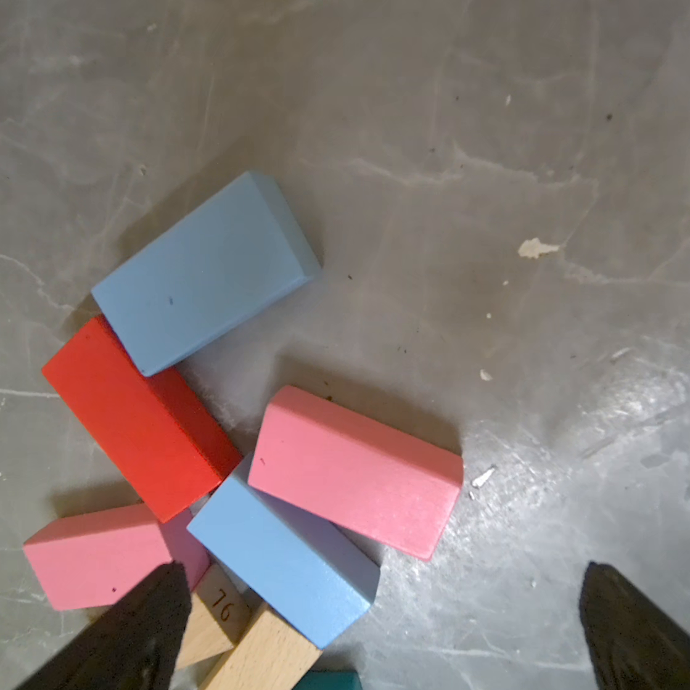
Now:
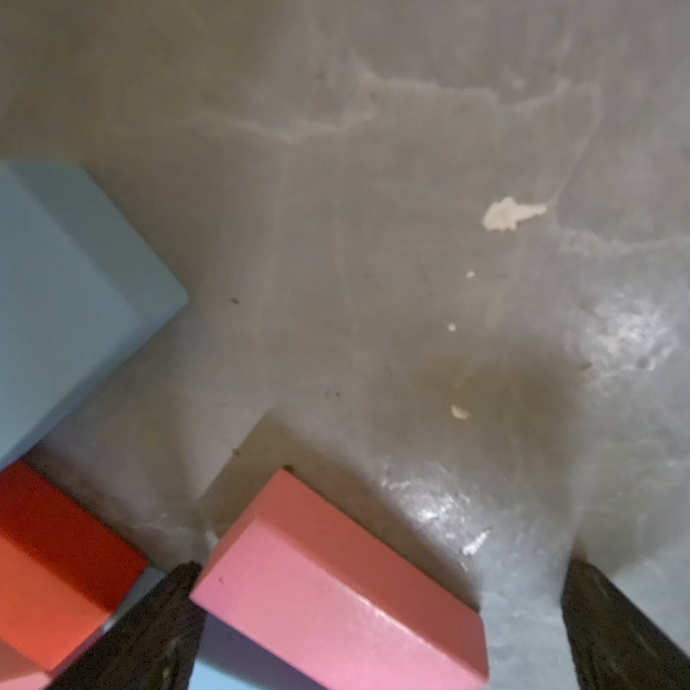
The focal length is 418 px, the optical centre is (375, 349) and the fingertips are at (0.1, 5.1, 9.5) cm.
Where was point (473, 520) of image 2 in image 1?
[483, 458]
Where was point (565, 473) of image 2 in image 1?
[552, 431]
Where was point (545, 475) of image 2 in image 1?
[538, 431]
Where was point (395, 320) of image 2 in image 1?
[452, 306]
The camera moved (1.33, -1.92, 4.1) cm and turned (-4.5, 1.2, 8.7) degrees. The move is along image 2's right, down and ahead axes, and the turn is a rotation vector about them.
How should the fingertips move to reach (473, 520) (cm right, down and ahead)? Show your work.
In image 1: (483, 458)
Lens distortion: small
Corrected for the turn = (483, 458) rotated by (4.5, -1.2, -8.7) degrees = (485, 407)
Parallax in y = 407 - 520 = -113 px
Pixels from centre = 407 - 349 = 58 px
Depth = (focal length × move down - pixels from centre × move ahead) / parallax = (418 × (-1.92) - 58 × 4.1) / (-113) = (-802.56 - 237.8) / (-113) = -1040.36 / (-113) = 9.2 cm
Right of the camera ≈ 2.2 cm
Down from the camera ≈ 3.5 cm
From the fingertips = (right, down, depth) - fingertips = (2.2, 3.5, 9.2) - (0.1, 5.1, 9.5) = (2.1, -1.6, -0.3) cm
Between the fingers? maybe
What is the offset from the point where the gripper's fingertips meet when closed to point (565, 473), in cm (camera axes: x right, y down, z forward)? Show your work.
In image 1: (552, 431)
Lens distortion: small
Corrected for the turn = (552, 431) rotated by (4.5, -1.2, -8.7) degrees = (548, 371)
Parallax in y = 371 - 473 = -102 px
Pixels from centre = 371 - 349 = 22 px
Depth = (focal length × move down - pixels from centre × move ahead) / parallax = (418 × (-1.92) - 22 × 4.1) / (-102) = (-802.56 - 90.2) / (-102) = -892.76 / (-102) = 8.8 cm
Right of the camera ≈ 4.0 cm
Down from the camera ≈ 2.4 cm
From the fingertips = (right, down, depth) - fingertips = (4.0, 2.4, 8.8) - (0.1, 5.1, 9.5) = (3.9, -2.7, -0.7) cm
Between the fingers? no
